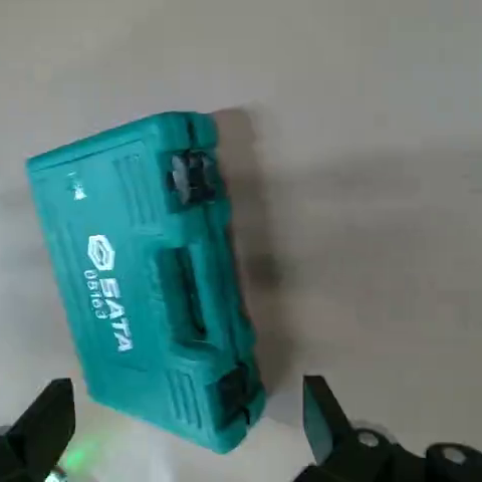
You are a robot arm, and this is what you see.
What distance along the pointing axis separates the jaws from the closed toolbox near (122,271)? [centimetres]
26 centimetres
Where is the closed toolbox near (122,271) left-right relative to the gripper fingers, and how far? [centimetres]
Left by 9 centimetres
